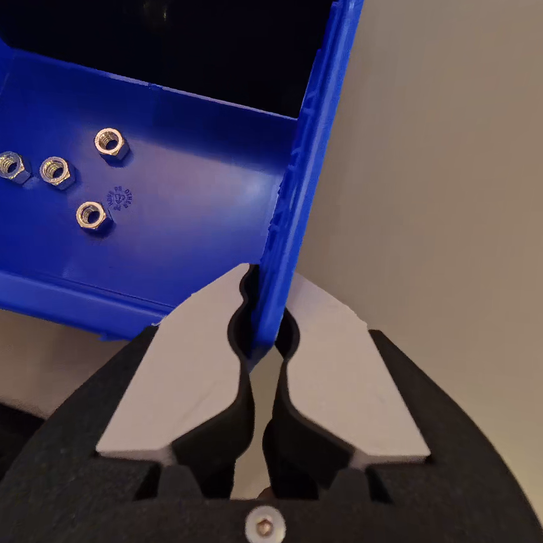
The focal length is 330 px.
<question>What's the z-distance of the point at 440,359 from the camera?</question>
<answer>approximately 21.0 cm</answer>
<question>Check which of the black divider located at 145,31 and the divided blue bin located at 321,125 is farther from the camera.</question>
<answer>the black divider</answer>
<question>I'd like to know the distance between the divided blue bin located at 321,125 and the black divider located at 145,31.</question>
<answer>approximately 12.7 cm</answer>
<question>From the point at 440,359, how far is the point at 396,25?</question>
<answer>approximately 22.0 cm</answer>
